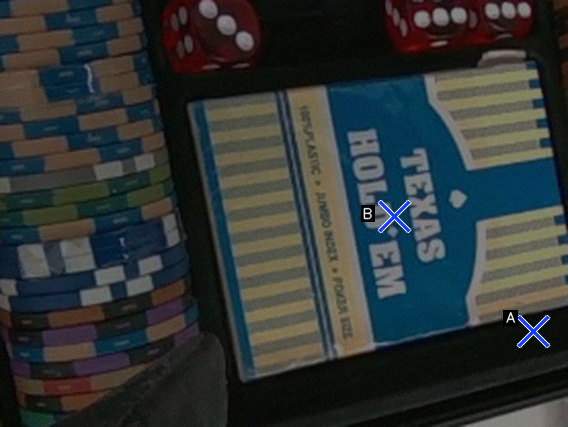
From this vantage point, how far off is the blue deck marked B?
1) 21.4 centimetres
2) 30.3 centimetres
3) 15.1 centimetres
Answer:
1) 21.4 centimetres
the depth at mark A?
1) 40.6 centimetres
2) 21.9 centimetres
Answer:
2) 21.9 centimetres
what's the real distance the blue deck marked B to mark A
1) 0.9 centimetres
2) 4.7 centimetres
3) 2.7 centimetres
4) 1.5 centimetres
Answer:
2) 4.7 centimetres
